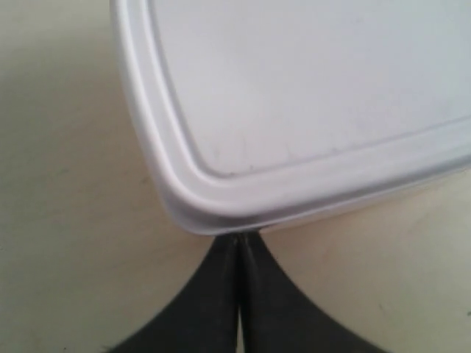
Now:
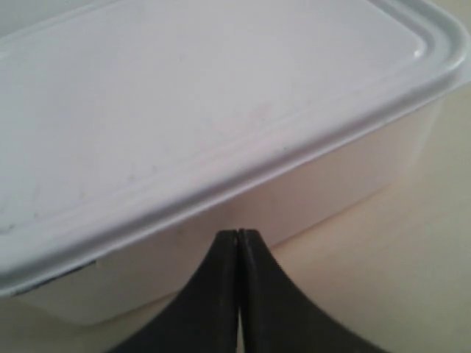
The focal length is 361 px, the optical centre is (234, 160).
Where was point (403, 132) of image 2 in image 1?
out of view
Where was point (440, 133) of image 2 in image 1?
out of view
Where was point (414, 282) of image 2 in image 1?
out of view
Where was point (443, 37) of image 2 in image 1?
out of view
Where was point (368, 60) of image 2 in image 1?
out of view
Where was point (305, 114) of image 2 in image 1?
out of view
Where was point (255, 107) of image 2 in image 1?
out of view
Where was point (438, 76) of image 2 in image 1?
out of view
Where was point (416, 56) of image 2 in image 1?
out of view
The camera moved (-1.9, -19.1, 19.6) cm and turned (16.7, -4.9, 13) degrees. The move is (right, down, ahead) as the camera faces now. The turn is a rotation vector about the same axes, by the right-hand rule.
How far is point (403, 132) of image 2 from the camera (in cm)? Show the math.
In image 1: out of view, so can't triangulate
Depth by eye ≈ 13.1 cm
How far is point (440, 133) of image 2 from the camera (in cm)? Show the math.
In image 1: out of view, so can't triangulate
Depth by eye ≈ 18.1 cm
